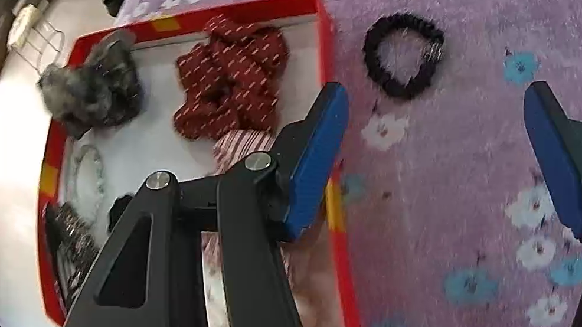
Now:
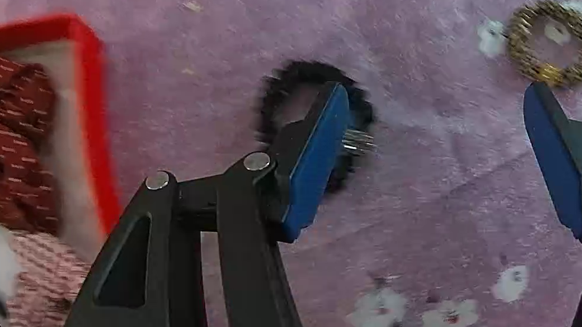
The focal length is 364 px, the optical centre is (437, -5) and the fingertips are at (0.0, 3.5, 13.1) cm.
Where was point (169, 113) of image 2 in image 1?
[391, 60]
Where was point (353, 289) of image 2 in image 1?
[516, 183]
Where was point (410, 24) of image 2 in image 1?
[565, 0]
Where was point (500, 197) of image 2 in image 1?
out of view
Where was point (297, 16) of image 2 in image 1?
out of view
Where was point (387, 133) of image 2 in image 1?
[550, 71]
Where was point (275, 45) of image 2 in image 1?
[470, 14]
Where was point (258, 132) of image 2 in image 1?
[459, 69]
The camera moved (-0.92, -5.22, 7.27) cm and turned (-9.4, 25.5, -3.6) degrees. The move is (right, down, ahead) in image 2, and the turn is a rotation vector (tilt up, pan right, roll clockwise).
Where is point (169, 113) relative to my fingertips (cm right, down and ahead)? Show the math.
Same point in image 1: (391, 60)
Lens distortion: too large to triangulate
Depth by eye ≈ 12.2 cm
Right of the camera ≈ -11.9 cm
Down from the camera ≈ 5.2 cm
From the fingertips = (right, down, depth) − fingertips = (-11.9, 5.2, 12.2) − (0.0, 3.5, 13.1) = (-11.9, 1.7, -0.9) cm
Between the fingers? no
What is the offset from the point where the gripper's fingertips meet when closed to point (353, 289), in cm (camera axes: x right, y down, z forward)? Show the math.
Same point in image 1: (516, 183)
Lens distortion: too large to triangulate
Depth by eye ≈ 11.2 cm
Right of the camera ≈ -3.5 cm
Down from the camera ≈ 12.3 cm
From the fingertips = (right, down, depth) − fingertips = (-3.5, 12.3, 11.2) − (0.0, 3.5, 13.1) = (-3.5, 8.8, -1.9) cm
Between the fingers? no
